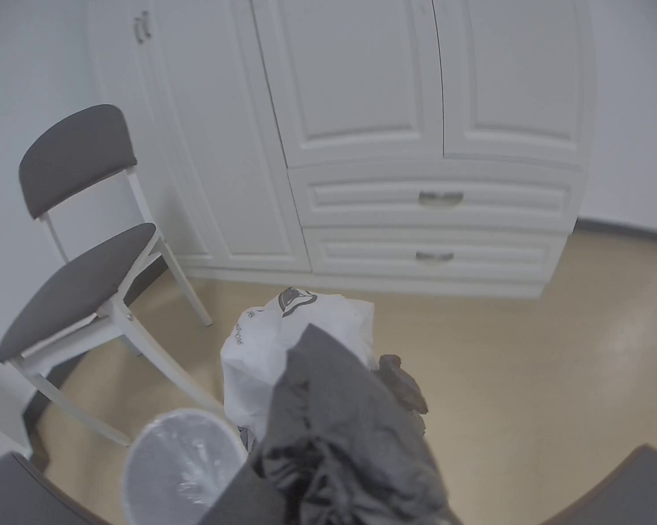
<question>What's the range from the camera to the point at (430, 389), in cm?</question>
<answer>approx. 47.8 centimetres</answer>
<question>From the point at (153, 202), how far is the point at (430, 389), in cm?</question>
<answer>approx. 119.6 centimetres</answer>
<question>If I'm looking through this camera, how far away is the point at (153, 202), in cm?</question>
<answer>approx. 82.3 centimetres</answer>
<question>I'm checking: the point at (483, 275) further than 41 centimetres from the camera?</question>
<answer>yes</answer>
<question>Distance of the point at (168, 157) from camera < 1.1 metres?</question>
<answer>yes</answer>
